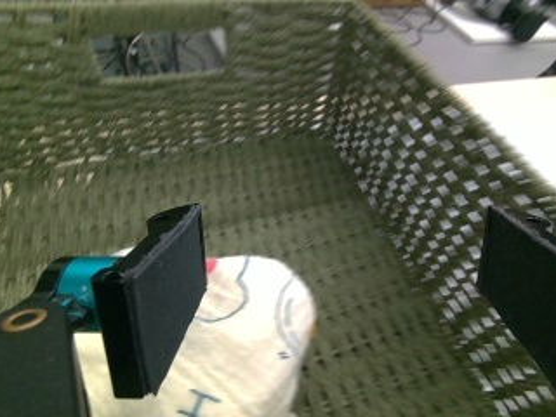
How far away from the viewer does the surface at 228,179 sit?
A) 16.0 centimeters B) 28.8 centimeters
B
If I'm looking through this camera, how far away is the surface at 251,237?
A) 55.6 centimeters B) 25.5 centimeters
B
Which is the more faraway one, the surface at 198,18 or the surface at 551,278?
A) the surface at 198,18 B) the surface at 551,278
A
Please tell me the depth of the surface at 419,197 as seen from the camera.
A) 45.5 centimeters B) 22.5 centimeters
B
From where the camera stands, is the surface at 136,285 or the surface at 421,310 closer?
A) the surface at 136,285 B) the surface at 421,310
A
